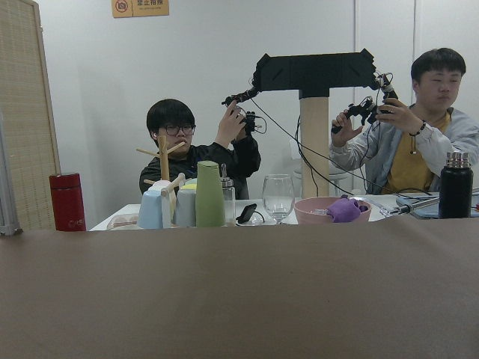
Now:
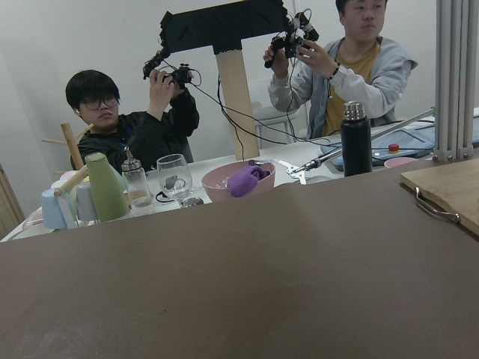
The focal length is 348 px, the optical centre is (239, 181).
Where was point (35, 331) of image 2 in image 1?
[185, 305]
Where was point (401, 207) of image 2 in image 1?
out of view
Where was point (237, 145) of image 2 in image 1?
[310, 186]
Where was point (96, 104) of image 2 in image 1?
[174, 130]
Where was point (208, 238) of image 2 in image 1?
[336, 250]
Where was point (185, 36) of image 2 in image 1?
[278, 78]
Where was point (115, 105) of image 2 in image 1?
[191, 134]
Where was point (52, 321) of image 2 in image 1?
[199, 299]
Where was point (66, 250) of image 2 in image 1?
[181, 244]
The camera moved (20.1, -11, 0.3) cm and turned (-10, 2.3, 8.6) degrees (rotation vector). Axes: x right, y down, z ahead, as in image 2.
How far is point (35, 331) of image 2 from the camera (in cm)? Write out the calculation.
Same point in image 1: (185, 305)
Lens distortion: small
Corrected for the turn = (185, 305) rotated by (10, -2.3, -8.6) degrees = (187, 248)
Shift in x = 187 - 35 = 152 px
Pixels from centre = 187 - 239 = -52 px
Depth = (focal length · move right - pixels from centre · move ahead) / shift = (348 · 20.1 - (-52) · 0.3) / 152 = (6994.8 - (-15.6)) / 152 = 7010.4 / 152 = 46.1 cm
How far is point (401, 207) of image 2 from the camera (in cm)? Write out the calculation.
Same point in image 1: out of view, so can't triangulate
Estimated depth ≈ 57.9 cm
